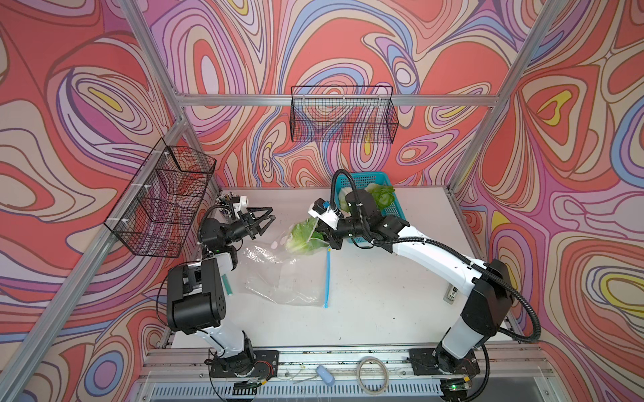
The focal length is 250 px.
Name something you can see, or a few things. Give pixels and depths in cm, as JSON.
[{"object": "teal plastic basket", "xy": [395, 209], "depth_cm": 103.1}]
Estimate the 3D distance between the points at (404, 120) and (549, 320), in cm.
82.3
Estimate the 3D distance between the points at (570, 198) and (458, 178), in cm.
54.9
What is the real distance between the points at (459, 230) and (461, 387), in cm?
59.4
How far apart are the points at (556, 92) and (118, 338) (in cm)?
139.5
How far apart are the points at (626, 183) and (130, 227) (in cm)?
120.4
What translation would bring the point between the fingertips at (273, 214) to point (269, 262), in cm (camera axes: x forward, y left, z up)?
14.7, 4.6, -18.7
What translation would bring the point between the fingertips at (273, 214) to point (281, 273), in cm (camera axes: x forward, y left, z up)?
11.8, -0.4, -22.4
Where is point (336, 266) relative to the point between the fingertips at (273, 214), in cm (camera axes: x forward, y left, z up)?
14.1, -21.2, -20.0
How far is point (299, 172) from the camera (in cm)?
119.5
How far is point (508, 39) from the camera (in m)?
0.788
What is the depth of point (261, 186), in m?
1.251
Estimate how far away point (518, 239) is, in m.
0.846
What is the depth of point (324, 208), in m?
0.641
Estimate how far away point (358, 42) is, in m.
0.800
